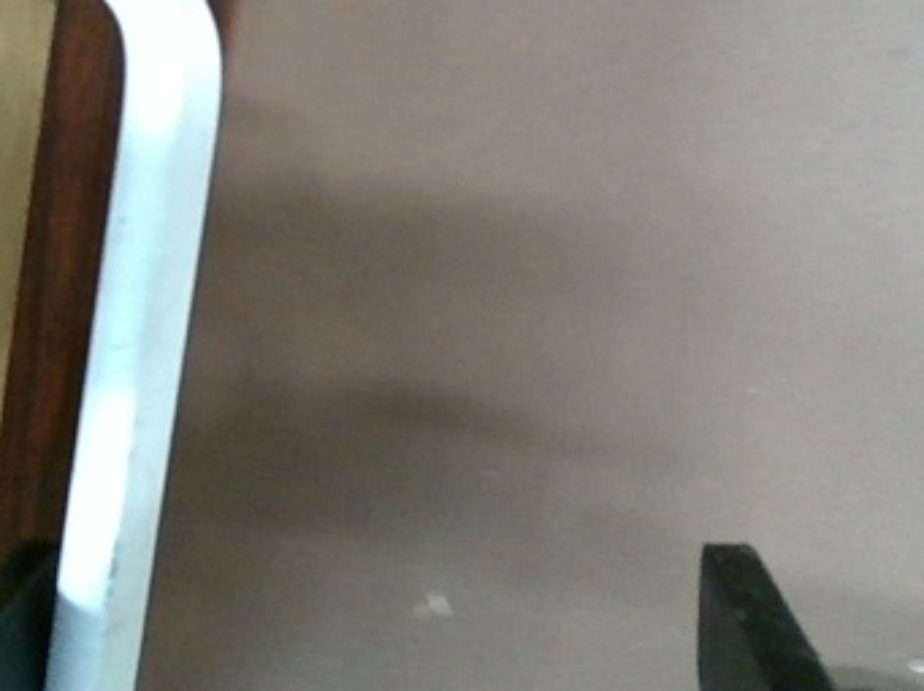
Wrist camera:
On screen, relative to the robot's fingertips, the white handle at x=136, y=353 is higher.
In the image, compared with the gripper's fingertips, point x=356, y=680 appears lower.
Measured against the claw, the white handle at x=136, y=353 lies left.
